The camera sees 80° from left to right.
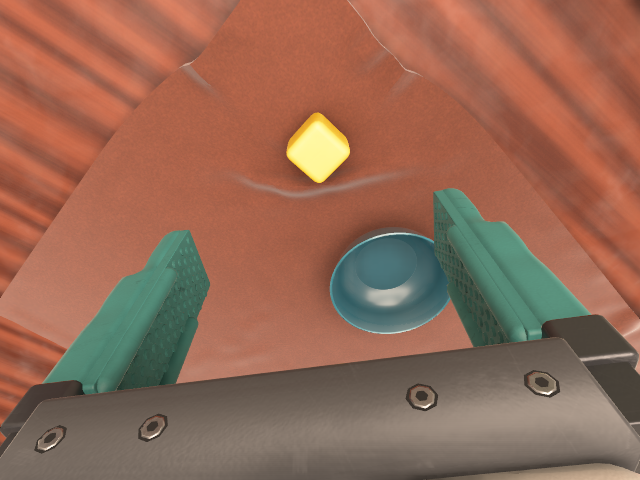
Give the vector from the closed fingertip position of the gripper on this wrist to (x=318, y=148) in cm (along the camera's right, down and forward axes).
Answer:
(0.1, -9.0, 21.7)

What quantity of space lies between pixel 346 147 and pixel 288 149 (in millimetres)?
57

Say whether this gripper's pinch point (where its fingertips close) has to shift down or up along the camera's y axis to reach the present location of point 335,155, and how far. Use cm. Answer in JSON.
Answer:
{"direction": "up", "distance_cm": 8.4}

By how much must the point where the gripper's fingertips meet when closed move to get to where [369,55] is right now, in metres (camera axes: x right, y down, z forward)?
(0.050, -0.178, 0.212)

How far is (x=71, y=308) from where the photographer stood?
531 millimetres

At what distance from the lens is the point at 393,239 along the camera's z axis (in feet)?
1.557

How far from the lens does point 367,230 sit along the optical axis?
476 mm

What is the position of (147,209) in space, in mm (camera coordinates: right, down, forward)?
(-207, -37, 456)

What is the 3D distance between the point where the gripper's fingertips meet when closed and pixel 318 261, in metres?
0.346

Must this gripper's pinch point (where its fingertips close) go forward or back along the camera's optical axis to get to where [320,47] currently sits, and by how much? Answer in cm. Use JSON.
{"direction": "forward", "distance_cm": 21.8}

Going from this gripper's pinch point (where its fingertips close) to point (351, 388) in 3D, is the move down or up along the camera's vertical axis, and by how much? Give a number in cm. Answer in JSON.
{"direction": "down", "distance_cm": 2.4}

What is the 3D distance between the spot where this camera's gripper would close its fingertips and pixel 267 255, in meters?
0.346

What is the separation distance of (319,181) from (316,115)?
0.066 meters

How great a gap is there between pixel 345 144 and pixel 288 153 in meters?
0.057

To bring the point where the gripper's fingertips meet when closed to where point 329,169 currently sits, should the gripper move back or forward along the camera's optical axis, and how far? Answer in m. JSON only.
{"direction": "forward", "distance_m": 0.228}

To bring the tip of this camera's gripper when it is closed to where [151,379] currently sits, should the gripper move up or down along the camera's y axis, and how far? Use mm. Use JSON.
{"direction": "down", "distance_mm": 39}

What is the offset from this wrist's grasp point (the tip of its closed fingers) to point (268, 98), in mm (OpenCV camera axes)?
(-51, -147, 241)

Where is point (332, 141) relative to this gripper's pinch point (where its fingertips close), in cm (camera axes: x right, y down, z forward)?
(1.4, -9.6, 21.4)

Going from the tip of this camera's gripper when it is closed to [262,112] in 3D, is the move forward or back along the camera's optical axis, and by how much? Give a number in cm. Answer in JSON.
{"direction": "forward", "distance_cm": 24.7}

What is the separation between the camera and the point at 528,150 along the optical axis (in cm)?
43.2
